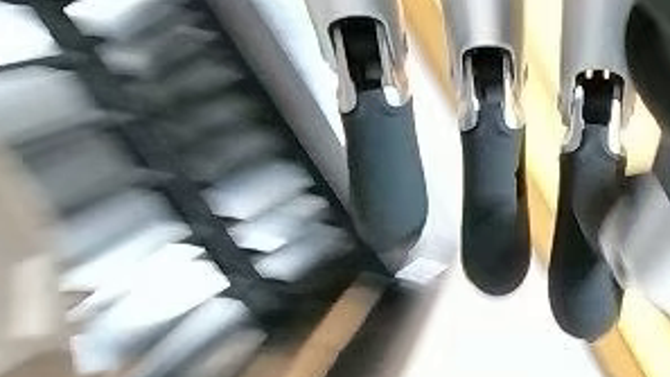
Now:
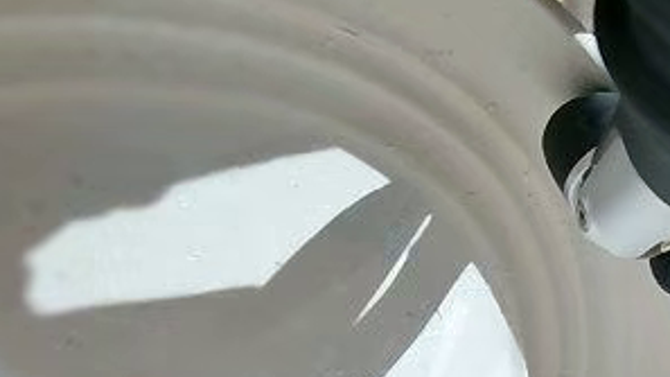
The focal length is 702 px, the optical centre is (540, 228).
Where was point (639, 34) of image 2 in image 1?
on the gripper
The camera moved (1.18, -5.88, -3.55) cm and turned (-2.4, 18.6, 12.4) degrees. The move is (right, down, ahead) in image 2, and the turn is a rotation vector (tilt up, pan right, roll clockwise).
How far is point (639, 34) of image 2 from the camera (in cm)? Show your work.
Same point in image 1: it moves with the camera, so can't triangulate
Depth ≈ 6.6 cm
